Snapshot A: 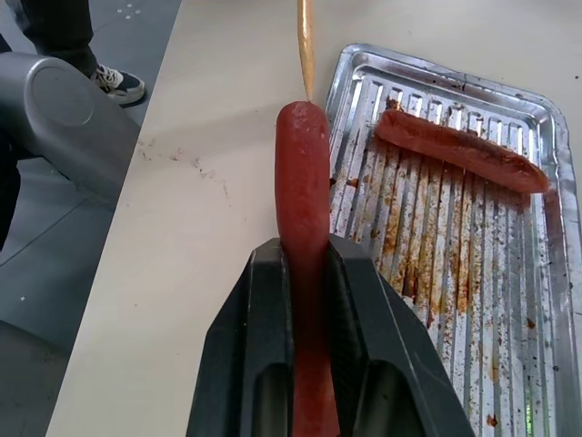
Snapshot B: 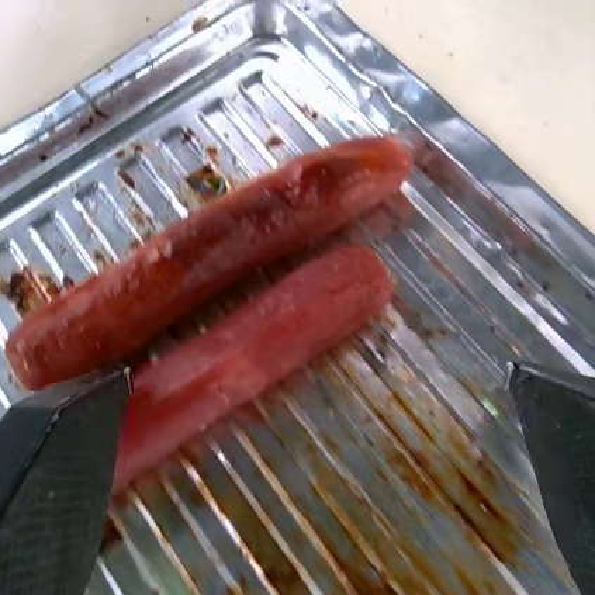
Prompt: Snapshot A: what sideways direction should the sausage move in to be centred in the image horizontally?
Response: left

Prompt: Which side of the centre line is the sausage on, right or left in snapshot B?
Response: left

